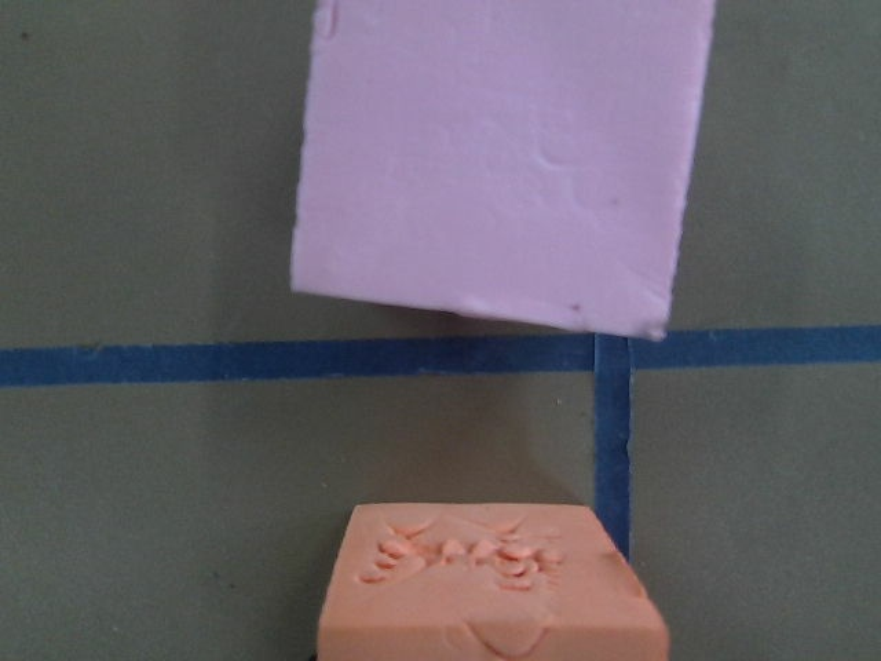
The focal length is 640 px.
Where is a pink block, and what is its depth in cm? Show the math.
Location: (500, 145)
Edges: (305, 131), (689, 170)
Size in the image = sqrt((689 - 305)^2 + (170 - 131)^2) = 386 px
Actual size ≈ 6.1 cm
Distance = focal length * actual size / size in the image = 640 * 6.1 / 386 = 10.1 cm
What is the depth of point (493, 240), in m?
0.103
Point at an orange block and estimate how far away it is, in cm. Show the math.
Location: (435, 581)
Edges: (331, 582), (638, 582)
Size in the image = 638 - 331 = 307 px
Actual size ≈ 5.9 cm
Distance = focal length * actual size / size in the image = 640 * 5.9 / 307 = 12.3 cm
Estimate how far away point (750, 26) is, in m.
0.158
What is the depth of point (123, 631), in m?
0.168
